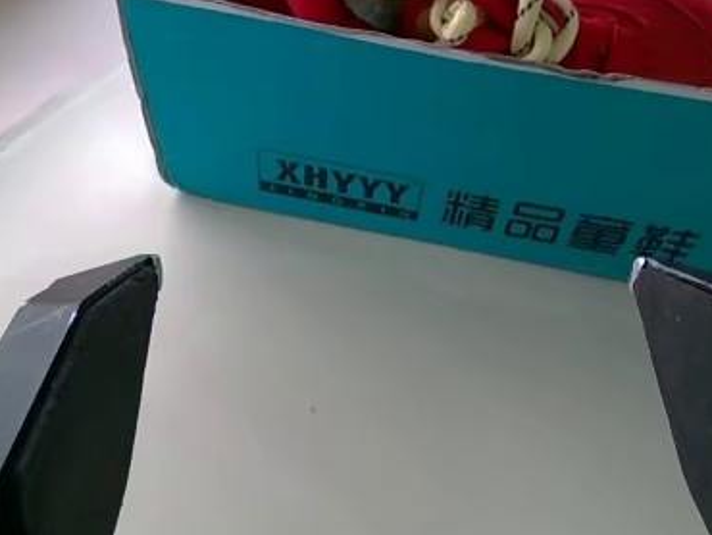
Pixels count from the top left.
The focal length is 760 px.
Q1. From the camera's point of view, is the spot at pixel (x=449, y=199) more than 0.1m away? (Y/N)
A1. Y

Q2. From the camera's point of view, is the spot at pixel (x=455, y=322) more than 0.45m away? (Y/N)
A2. N

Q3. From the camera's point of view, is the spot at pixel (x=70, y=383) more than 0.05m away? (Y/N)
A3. Y

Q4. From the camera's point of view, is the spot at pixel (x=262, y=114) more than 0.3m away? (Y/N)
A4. N

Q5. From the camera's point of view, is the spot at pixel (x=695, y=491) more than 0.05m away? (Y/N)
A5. Y

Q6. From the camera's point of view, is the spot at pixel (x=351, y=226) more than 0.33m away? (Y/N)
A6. N

